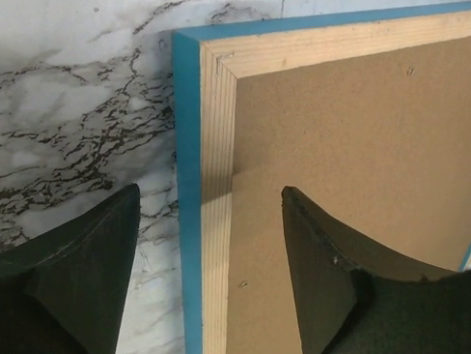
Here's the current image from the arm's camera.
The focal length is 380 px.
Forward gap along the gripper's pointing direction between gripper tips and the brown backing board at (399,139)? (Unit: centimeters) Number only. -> 6.7
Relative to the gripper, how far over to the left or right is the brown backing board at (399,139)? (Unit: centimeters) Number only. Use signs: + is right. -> 11.0
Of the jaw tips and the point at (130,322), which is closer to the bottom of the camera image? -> the point at (130,322)
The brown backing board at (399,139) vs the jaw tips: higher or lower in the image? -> higher
